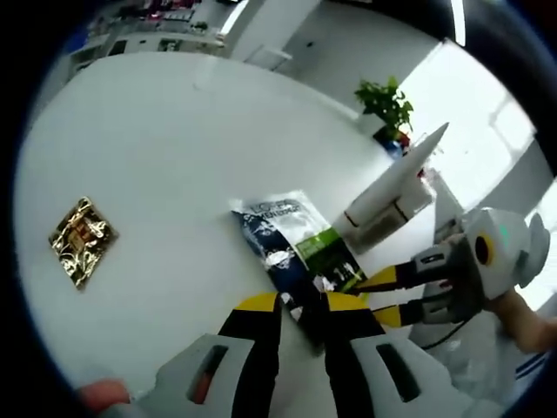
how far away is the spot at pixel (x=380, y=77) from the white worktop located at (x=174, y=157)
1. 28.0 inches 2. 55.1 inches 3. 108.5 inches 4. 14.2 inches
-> 3
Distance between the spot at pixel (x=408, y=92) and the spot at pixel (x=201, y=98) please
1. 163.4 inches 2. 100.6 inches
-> 2
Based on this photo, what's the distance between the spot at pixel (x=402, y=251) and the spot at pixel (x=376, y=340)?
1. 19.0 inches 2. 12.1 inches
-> 2
